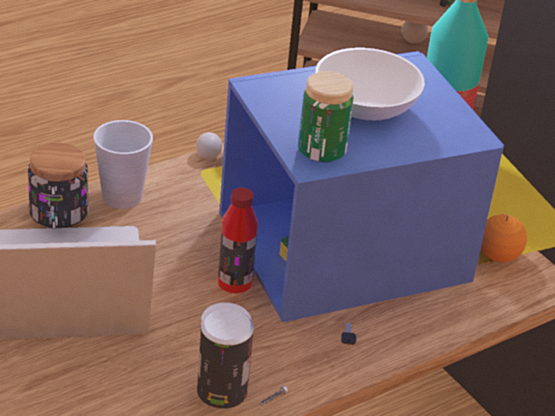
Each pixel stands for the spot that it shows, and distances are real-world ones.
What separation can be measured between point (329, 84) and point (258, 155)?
12.24 inches

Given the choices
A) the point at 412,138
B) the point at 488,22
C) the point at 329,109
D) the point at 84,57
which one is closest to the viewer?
the point at 329,109

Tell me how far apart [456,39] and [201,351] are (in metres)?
0.675

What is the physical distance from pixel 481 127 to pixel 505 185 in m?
0.333

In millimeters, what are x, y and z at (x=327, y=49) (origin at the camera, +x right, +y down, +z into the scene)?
(115, -365, 3101)

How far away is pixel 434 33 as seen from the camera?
2073 mm

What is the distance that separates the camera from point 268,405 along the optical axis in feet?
5.722

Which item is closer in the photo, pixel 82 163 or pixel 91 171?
pixel 82 163

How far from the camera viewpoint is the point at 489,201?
188.3 cm

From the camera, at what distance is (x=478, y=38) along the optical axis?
6.742 ft

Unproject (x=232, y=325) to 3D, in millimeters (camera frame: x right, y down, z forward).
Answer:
(-56, 147, 1679)

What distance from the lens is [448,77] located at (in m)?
2.084

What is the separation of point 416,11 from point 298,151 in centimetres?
128.9

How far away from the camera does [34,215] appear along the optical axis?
198.8cm

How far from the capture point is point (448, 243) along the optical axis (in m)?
1.903

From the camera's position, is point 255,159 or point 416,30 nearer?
point 255,159

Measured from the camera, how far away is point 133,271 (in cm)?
170.3

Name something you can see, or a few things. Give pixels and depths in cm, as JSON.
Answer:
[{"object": "jar", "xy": [325, 116], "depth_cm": 171.5}]
